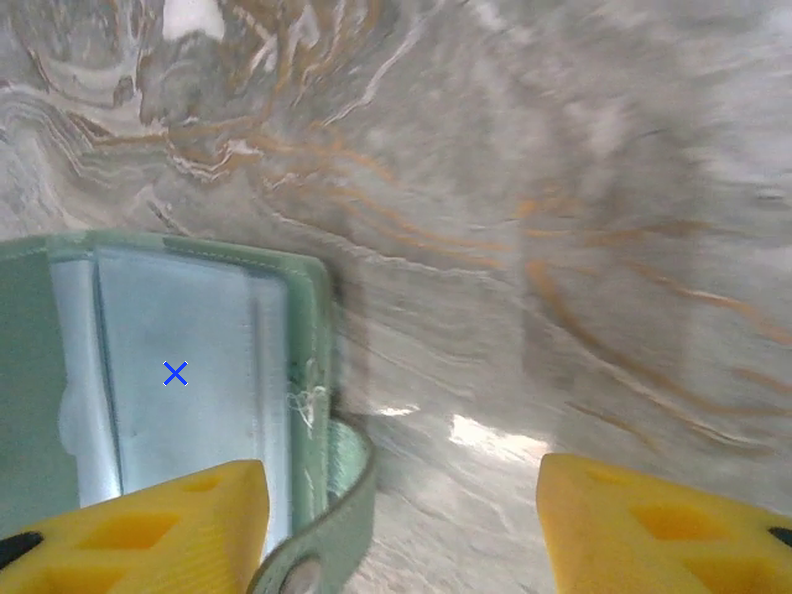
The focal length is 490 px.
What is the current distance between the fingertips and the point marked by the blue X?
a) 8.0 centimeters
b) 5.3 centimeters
a
